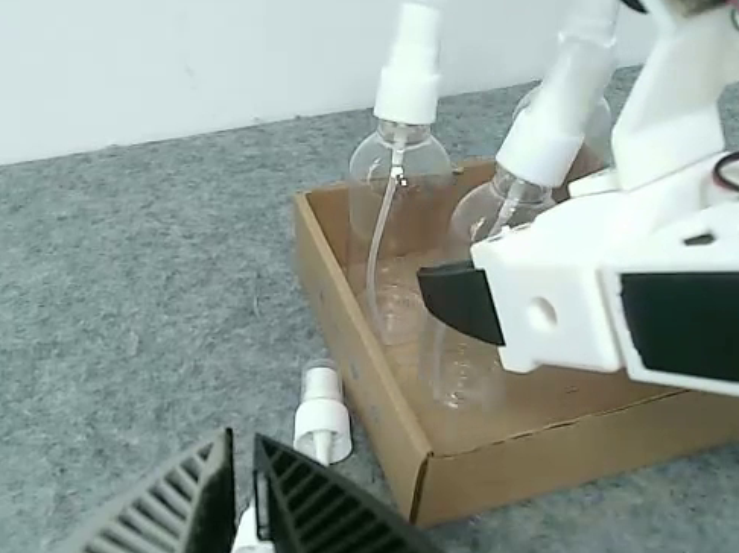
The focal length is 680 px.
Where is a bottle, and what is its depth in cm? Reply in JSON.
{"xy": [400, 170], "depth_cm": 30.8}
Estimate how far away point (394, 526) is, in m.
0.103
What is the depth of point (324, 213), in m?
0.377
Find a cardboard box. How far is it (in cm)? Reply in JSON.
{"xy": [570, 429], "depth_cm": 25.9}
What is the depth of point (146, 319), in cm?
39.7
